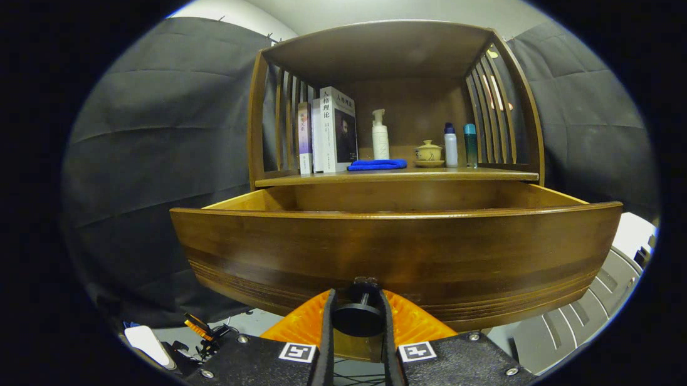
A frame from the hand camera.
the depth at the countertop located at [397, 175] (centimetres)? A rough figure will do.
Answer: Depth: 31 centimetres.
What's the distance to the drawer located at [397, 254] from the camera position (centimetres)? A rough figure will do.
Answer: It's 12 centimetres away.
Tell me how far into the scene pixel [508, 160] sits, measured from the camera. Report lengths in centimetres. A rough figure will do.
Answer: Pixel [508, 160] sits about 35 centimetres away.
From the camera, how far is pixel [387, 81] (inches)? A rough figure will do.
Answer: Close to 24 inches.
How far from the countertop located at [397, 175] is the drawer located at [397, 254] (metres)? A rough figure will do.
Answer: I'd say 0.20 metres.
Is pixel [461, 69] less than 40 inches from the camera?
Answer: yes
